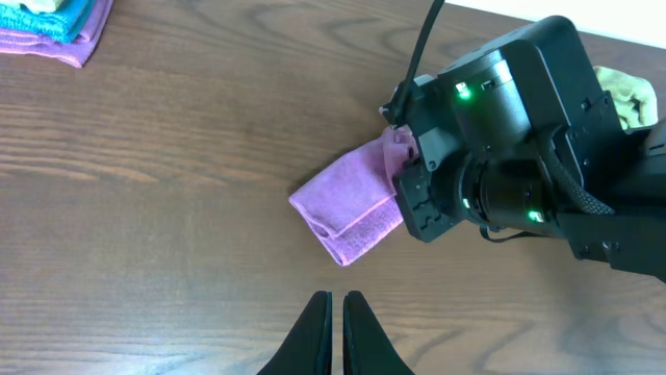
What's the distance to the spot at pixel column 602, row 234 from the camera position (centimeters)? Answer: 15.7
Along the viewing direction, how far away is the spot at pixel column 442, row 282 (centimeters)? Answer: 43.6
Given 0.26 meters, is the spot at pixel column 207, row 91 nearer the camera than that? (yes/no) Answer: no
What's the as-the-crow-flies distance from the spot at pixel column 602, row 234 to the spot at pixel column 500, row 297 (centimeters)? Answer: 33.6
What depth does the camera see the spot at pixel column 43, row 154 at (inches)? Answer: 13.9
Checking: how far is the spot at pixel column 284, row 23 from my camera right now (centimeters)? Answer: 48.5
